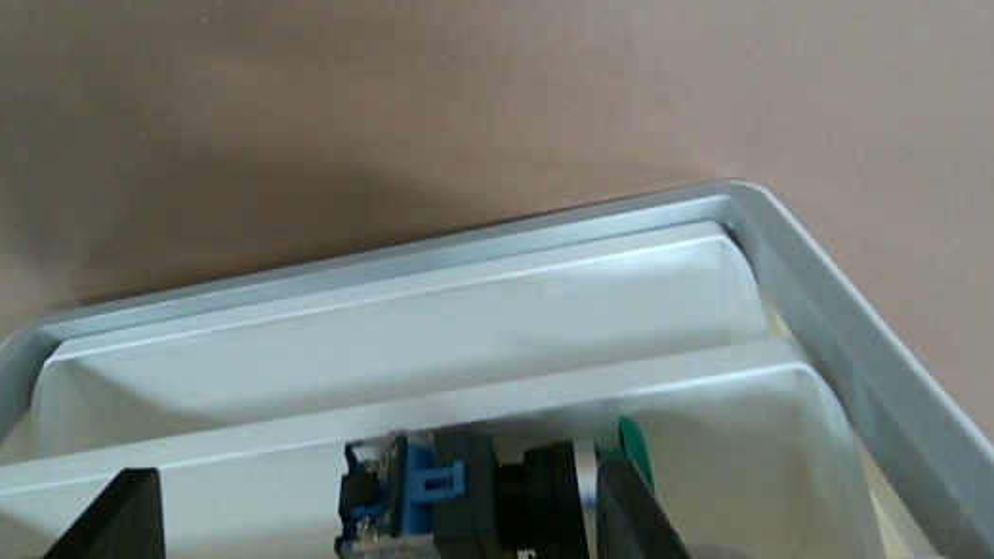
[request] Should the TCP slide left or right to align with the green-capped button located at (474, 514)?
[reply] From what I can see, right.
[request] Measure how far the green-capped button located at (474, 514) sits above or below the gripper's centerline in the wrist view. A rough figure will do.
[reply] Moving 10 millimeters down aligns it.
